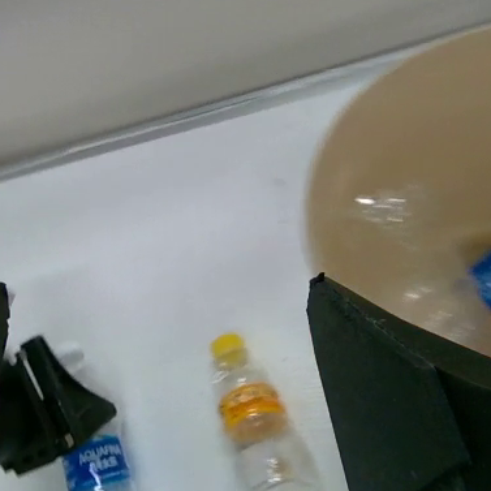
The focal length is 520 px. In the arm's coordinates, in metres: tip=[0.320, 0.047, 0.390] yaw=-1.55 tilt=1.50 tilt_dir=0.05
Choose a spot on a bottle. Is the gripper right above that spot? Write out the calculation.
Bottle: at (275, 468)
Going straight down, the gripper lands at: (329, 481)
Gap right in the picture ≈ -0.044 m
Gap up in the picture ≈ 0.013 m
Picture right, in the arm's axes = (cos(yaw), sin(yaw)) = (cos(-1.55), sin(-1.55)) = (0.021, -1.000)
Picture up, in the arm's axes = (-sin(yaw), cos(yaw)) = (1.000, 0.021)
Move = gap right * picture right + gap up * picture up = -0.044 * (0.021, -1.000) + 0.013 * (1.000, 0.021) = (0.012, 0.044) m
New position = tip + move = (0.320, 0.047) + (0.012, 0.044) = (0.332, 0.091) m
Length of the move = sqrt(0.012^2 + 0.044^2) = 0.046 m
Lined up (within 0.02 m)? 0.046 >= 0.02, so no
